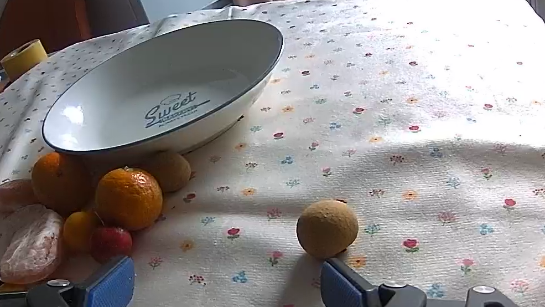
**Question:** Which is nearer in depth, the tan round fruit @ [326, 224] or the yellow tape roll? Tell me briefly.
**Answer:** The tan round fruit, I think.

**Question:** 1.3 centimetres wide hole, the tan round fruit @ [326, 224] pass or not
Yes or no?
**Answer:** No

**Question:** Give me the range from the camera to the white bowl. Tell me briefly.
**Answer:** Somewhere near 36.0 centimetres.

